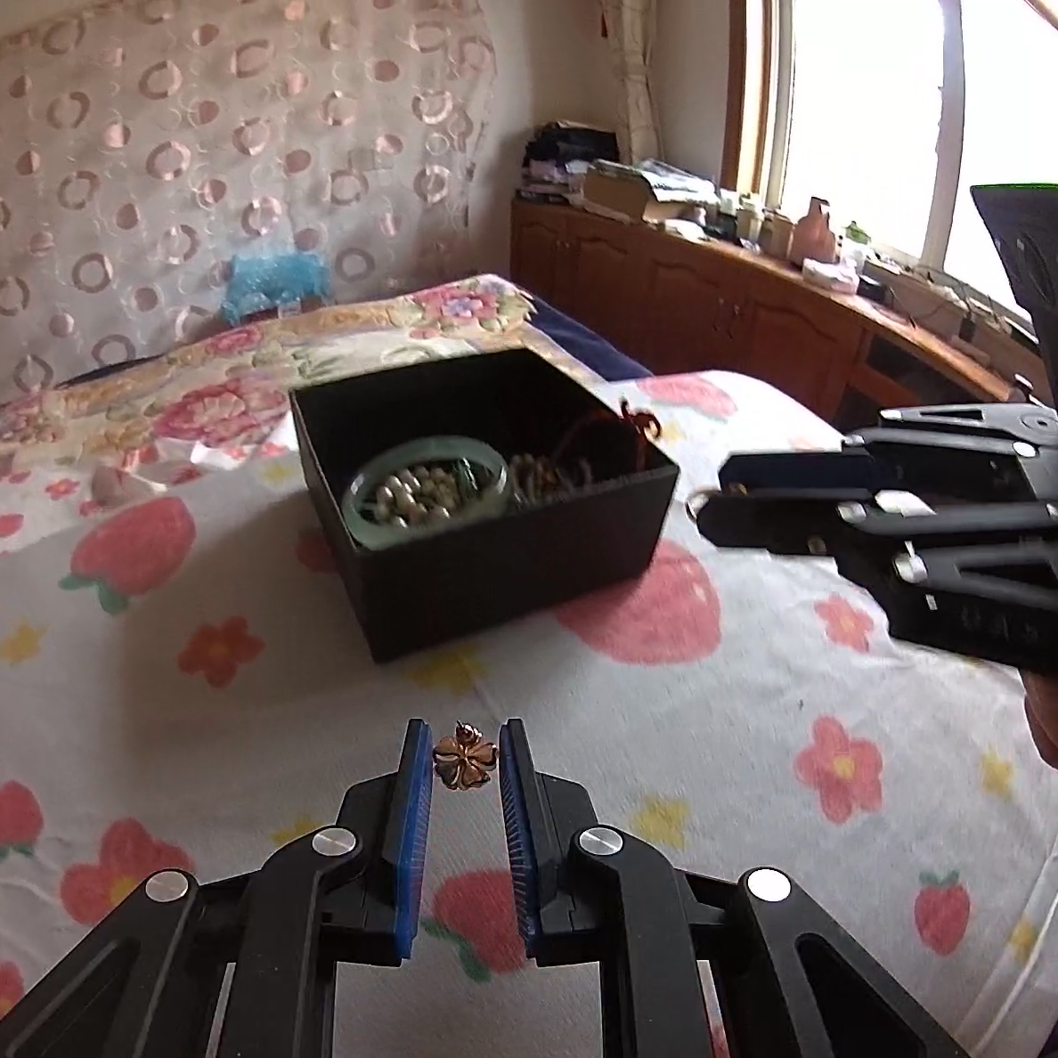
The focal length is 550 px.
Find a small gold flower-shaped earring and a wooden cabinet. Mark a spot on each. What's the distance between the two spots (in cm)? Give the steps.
Small gold flower-shaped earring: pixel (466, 763), depth ≈ 12.7 cm
Wooden cabinet: pixel (736, 298), depth ≈ 117.5 cm
Offset across the image ≈ 111.1 cm
Depth offset = 117.5 - 12.7 = 104.8 cm
Straight-line distance = √(offset across the image² + depth offset²) = √(111.1² + 104.8²) = 152.7 cm
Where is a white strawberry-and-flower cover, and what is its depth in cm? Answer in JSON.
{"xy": [647, 708], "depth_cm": 18.9}
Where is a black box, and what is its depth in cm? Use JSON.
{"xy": [495, 565], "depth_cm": 18.7}
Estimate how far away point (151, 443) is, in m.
0.84
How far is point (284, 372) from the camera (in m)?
1.02
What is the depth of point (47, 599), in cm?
22.0
